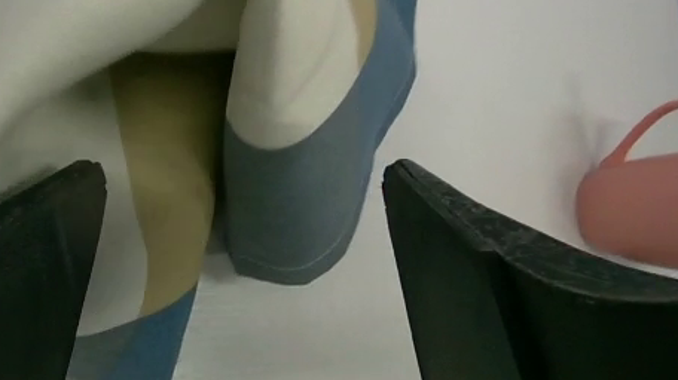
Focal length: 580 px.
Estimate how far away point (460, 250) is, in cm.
9.7
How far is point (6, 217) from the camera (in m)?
0.10
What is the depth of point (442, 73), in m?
0.36
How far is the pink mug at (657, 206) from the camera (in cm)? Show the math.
Real size ≈ 10.9 cm
Opposite edges: (657, 109), (657, 264)
Apparent size = 264 − 109 = 155 px
Depth = focal length × real size / apparent size = 580 × 10.9 / 155 = 40.8 cm
